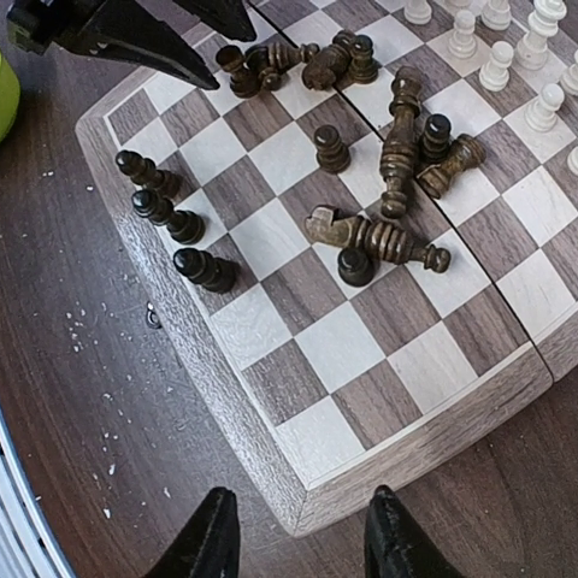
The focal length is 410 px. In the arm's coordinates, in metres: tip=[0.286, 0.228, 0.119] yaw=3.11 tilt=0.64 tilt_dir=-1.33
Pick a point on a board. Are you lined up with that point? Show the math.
Board: pixel (342, 390)
Where the gripper would land, going straight down: (337, 444)
Error right in the picture ≈ 0.002 m
Error up in the picture ≈ 0.024 m
Picture right, in the arm's axes = (cos(yaw), sin(yaw)) = (cos(3.11), sin(3.11)) = (-1.000, 0.032)
Picture up, in the arm's axes = (-sin(yaw), cos(yaw)) = (-0.032, -1.000)
Move = error right · picture right + error up · picture up = 0.002 · (-1.000, 0.032) + 0.024 · (-0.032, -1.000) = (-0.003, -0.024) m
Target = tip + move = (0.286, 0.228) + (-0.003, -0.024) = (0.283, 0.204) m
Length of the move = √((-0.003)² + (-0.024)²) = 0.024 m
Lined up (within 0.02 m)? 0.024 ≥ 0.02, so no
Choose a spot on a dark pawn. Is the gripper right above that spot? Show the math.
Dark pawn: pixel (208, 271)
Where the gripper would land, going straight down: (337, 444)
Error right in the picture ≈ -0.049 m
Error up in the picture ≈ 0.075 m
Picture right, in the arm's axes = (cos(yaw), sin(yaw)) = (cos(3.11), sin(3.11)) = (-1.000, 0.032)
Picture up, in the arm's axes = (-sin(yaw), cos(yaw)) = (-0.032, -1.000)
Move = error right · picture right + error up · picture up = -0.049 · (-1.000, 0.032) + 0.075 · (-0.032, -1.000) = (0.047, -0.077) m
Target = tip + move = (0.286, 0.228) + (0.047, -0.077) = (0.333, 0.151) m
Length of the move = √(0.047² + (-0.077)²) = 0.090 m
Lined up (within 0.02 m)? 0.090 ≥ 0.02, so no
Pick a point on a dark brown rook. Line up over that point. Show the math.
Dark brown rook: pixel (465, 153)
Where the gripper would land, going straight down: (337, 444)
Error right in the picture ≈ 0.064 m
Error up in the picture ≈ 0.124 m
Picture right, in the arm's axes = (cos(yaw), sin(yaw)) = (cos(3.11), sin(3.11)) = (-1.000, 0.032)
Picture up, in the arm's axes = (-sin(yaw), cos(yaw)) = (-0.032, -1.000)
Move = error right · picture right + error up · picture up = 0.064 · (-1.000, 0.032) + 0.124 · (-0.032, -1.000) = (-0.068, -0.122) m
Target = tip + move = (0.286, 0.228) + (-0.068, -0.122) = (0.218, 0.106) m
Length of the move = √((-0.068)² + (-0.122)²) = 0.140 m
Lined up to begin with (within 0.02 m)? 0.140 ≥ 0.02, so no
